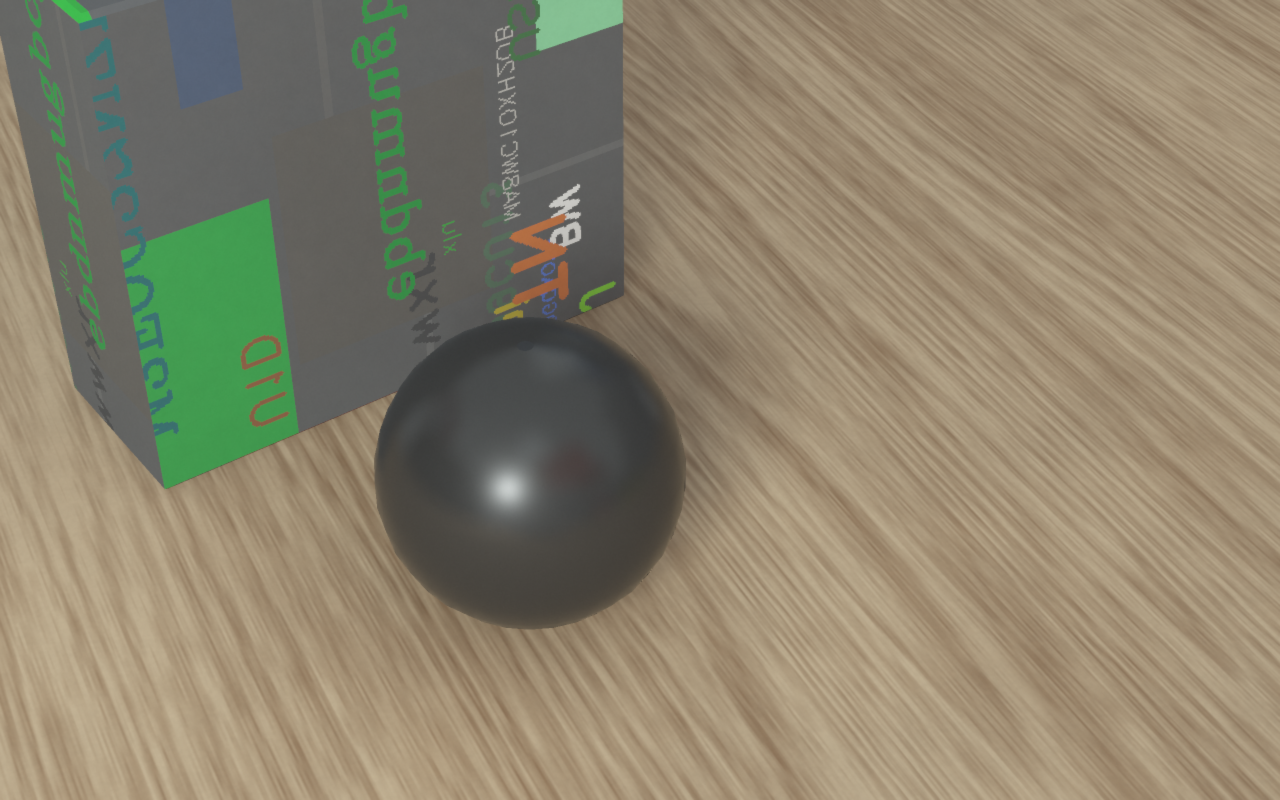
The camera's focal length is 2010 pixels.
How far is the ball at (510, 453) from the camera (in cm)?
25.3
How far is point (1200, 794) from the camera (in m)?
0.241
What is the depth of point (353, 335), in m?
0.293
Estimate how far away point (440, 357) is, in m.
0.250
